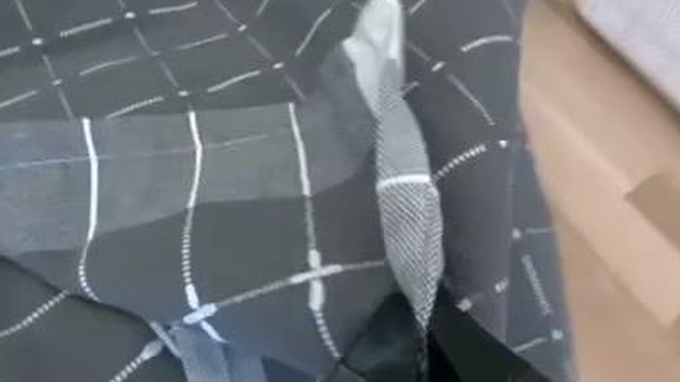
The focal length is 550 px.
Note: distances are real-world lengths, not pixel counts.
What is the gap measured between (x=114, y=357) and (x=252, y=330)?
0.05 metres

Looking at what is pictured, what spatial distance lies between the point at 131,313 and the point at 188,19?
135 mm

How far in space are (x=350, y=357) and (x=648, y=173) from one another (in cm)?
24.4

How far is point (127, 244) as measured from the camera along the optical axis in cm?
16.3

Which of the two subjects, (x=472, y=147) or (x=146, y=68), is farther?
(x=146, y=68)

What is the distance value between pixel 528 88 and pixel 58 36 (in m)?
0.21

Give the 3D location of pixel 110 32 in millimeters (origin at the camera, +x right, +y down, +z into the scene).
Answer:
(-93, -64, 232)

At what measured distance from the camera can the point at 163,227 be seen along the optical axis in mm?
162

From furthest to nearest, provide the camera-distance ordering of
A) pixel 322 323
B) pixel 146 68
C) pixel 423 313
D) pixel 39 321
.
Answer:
pixel 146 68 > pixel 39 321 > pixel 322 323 > pixel 423 313

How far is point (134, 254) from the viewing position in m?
0.16

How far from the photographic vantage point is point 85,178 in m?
0.18

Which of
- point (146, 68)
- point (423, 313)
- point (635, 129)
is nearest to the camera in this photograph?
point (423, 313)

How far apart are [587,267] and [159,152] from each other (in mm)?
172

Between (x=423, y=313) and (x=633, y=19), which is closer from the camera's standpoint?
(x=423, y=313)

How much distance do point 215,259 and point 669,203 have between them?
0.22 m

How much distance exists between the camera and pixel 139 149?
183mm

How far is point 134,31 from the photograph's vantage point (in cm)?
23.4

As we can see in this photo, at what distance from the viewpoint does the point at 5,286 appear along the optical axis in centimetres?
16.9

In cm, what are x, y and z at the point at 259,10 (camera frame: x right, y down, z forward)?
(-3.3, -7.6, 23.9)

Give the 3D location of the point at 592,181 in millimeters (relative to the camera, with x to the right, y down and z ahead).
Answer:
(119, -4, 251)

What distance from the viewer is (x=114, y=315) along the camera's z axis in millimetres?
167

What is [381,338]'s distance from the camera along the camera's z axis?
0.260 ft
